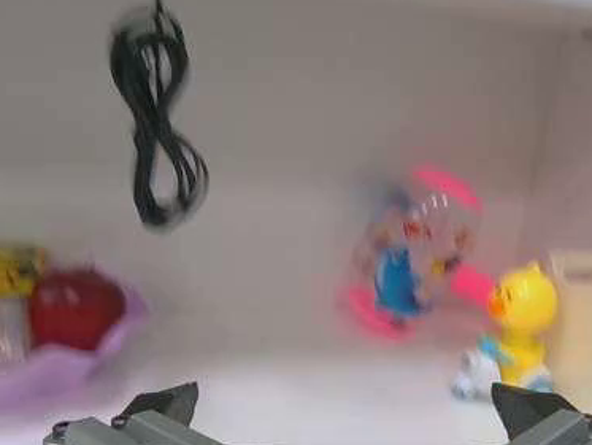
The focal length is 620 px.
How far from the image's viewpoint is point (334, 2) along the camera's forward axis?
60.3 cm

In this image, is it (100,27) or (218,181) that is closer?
(100,27)

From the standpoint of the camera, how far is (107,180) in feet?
1.960

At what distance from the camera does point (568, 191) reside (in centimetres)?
67.8

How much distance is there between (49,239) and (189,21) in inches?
9.55

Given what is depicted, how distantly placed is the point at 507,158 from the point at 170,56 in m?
0.505

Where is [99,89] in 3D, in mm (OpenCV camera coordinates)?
(-177, -119, 572)

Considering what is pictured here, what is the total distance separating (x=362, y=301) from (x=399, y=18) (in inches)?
11.49

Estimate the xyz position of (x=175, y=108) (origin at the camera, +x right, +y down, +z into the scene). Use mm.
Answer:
(-113, -106, 596)

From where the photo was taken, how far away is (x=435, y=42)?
2.126ft

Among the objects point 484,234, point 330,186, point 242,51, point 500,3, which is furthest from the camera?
point 484,234

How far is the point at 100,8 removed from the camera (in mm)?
552

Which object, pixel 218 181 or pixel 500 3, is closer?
pixel 500 3

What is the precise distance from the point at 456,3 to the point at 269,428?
0.376 meters

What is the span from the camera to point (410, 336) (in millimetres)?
648

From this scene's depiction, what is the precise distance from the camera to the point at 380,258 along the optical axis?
2.054 feet

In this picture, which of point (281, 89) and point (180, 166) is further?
point (281, 89)

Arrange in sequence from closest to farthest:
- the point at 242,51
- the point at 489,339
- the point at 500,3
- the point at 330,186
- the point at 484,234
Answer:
the point at 500,3 → the point at 489,339 → the point at 242,51 → the point at 330,186 → the point at 484,234

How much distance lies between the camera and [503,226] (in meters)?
0.743

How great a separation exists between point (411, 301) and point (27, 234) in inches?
14.77

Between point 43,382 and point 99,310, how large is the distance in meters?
0.070

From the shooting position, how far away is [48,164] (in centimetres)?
57.9

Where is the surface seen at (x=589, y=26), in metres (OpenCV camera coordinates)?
(0.267, -0.178, 0.563)
